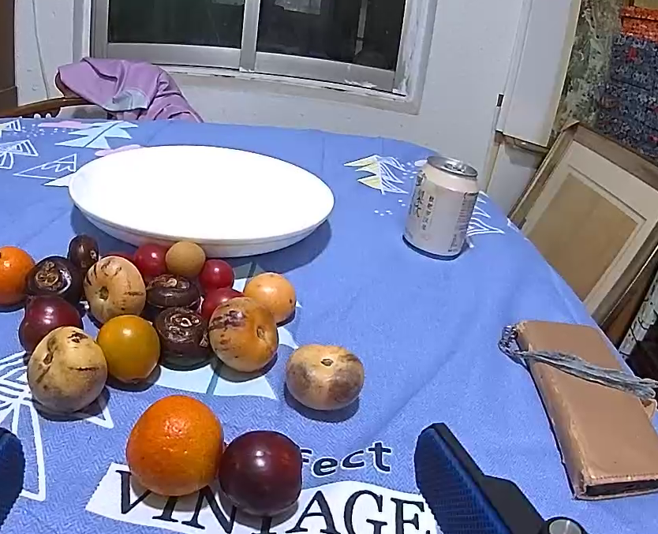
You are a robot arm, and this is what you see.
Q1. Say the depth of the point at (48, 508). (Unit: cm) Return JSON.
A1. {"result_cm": 17.2}

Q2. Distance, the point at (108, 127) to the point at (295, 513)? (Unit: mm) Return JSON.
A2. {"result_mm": 673}

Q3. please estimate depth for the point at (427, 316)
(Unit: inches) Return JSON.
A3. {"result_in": 15.2}

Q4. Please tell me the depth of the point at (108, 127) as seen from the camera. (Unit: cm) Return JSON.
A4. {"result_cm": 68.7}

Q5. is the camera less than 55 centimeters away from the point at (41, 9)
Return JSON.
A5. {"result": false}

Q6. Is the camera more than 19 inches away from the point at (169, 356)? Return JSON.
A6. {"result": false}

